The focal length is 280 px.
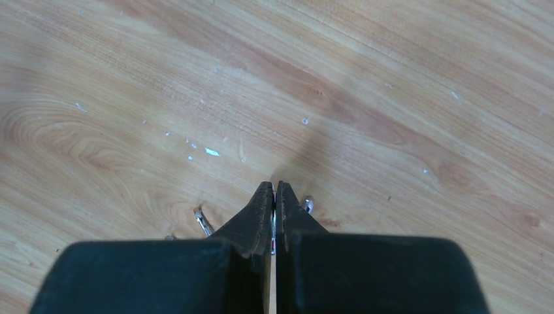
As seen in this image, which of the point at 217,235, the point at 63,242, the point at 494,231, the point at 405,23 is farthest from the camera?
the point at 63,242

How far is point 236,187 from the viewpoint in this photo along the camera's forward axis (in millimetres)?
160

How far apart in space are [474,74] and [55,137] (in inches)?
9.03

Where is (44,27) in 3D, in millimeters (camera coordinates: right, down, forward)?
(-122, -68, 148)

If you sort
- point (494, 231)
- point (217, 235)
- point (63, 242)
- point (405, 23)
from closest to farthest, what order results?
point (217, 235) → point (405, 23) → point (494, 231) → point (63, 242)

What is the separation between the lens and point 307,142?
150 millimetres

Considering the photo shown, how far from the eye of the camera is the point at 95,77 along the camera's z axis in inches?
5.98

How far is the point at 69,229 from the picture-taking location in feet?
0.583

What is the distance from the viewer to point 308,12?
135mm

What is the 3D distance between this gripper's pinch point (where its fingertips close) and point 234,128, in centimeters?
3.6

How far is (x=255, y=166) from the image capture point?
6.14 inches

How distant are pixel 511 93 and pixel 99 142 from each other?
0.720ft

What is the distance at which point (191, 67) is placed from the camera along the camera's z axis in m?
0.146

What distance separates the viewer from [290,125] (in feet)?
0.488

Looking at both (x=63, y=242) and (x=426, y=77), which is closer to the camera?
(x=426, y=77)

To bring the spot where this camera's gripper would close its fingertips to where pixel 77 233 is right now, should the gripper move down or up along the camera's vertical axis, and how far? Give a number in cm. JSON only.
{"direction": "down", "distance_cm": 3.2}

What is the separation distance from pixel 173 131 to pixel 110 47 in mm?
54

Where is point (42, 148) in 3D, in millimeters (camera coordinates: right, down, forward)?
(-138, -4, 165)

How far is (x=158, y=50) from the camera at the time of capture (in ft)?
0.477

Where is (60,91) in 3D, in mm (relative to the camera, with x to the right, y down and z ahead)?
(-120, -36, 156)

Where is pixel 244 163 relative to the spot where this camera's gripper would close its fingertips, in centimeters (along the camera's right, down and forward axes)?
(-1.0, -1.3, 0.7)

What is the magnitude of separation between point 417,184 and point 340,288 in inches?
5.44

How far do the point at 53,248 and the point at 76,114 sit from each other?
0.094 meters

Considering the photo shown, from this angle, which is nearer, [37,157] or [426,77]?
[426,77]

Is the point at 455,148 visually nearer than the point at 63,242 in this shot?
Yes

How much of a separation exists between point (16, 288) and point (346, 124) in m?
0.247

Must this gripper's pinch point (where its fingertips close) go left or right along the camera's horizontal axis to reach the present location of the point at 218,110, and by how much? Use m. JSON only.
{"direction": "left", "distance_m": 0.024}
